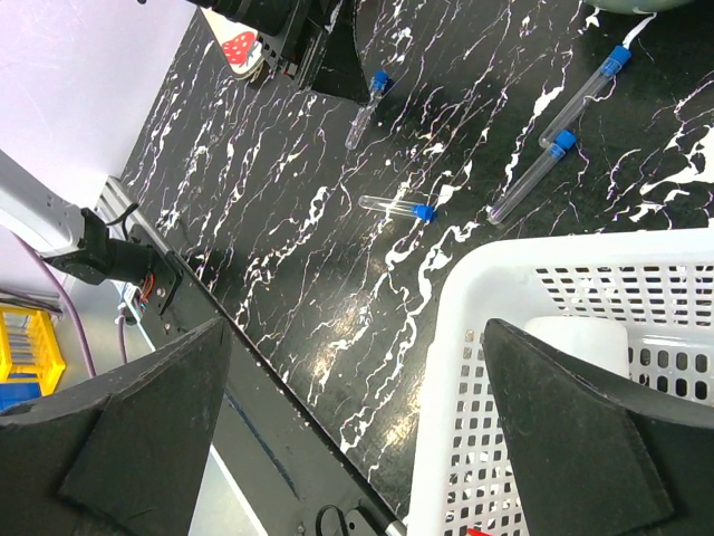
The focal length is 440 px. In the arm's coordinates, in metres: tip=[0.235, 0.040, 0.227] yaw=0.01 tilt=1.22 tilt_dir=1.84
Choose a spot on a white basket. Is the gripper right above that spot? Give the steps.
White basket: pixel (648, 281)
Where the gripper would land: (532, 363)
Error right in the picture ≈ 0.083 m
Error up in the picture ≈ 0.033 m
Picture right, in the arm's axes = (cos(yaw), sin(yaw)) = (cos(0.01), sin(0.01)) = (1.000, 0.010)
Picture up, in the arm's axes = (-sin(yaw), cos(yaw)) = (-0.010, 1.000)
Move = error right × picture right + error up × picture up = 0.083 × (1.000, 0.010) + 0.033 × (-0.010, 1.000) = (0.083, 0.034) m
Goal = tip + move = (0.235, 0.040) + (0.083, 0.034) = (0.318, 0.074) m
Length of the move = √(0.083² + 0.034²) = 0.090 m
Lined up (within 0.02 m)? 0.090 ≥ 0.02, so no
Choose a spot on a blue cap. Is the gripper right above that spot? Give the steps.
Blue cap: pixel (425, 212)
Where the gripper would land: (532, 363)
Error right in the picture ≈ -0.077 m
Error up in the picture ≈ 0.136 m
Picture right, in the arm's axes = (cos(yaw), sin(yaw)) = (cos(0.01), sin(0.01)) = (1.000, 0.010)
Picture up, in the arm's axes = (-sin(yaw), cos(yaw)) = (-0.010, 1.000)
Move = error right × picture right + error up × picture up = -0.077 × (1.000, 0.010) + 0.136 × (-0.010, 1.000) = (-0.078, 0.135) m
Goal = tip + move = (0.235, 0.040) + (-0.078, 0.135) = (0.157, 0.175) m
Length of the move = √((-0.078)² + 0.135²) = 0.156 m
Lined up (within 0.02 m)? 0.156 ≥ 0.02, so no
